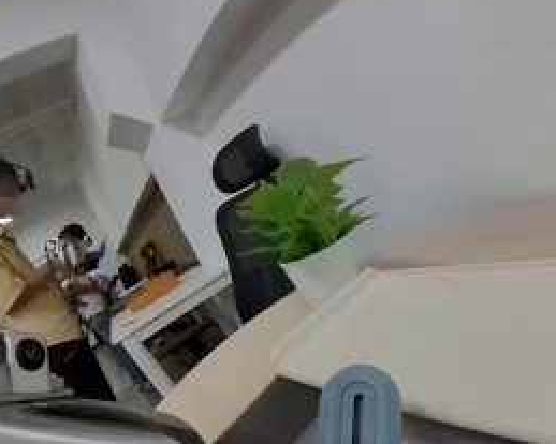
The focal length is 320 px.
What's the 3D distance the spot at pixel (144,350) to the spot at pixel (166,309)? Close to 0.18 m.
What's the front-to-back distance from the spot at pixel (469,31) to the spot at pixel (224,213), relative to the camera? I'd say 0.80 m.
Say the depth of the spot at pixel (220,286). Somewhere near 1.39 m.
Is the spot at pixel (548,305) further away from the camera than the spot at pixel (295,342)? Write 1 for yes and 0 for no. 0
What's the distance from my viewpoint to the spot at pixel (166,309)? Depth: 1.25 m.
Please tell me the depth of the spot at pixel (144,350) as seen from the camera. Maybe 1.21 m.
how far away is the spot at pixel (224,213) from the spot at pixel (548,305) 1.28 m
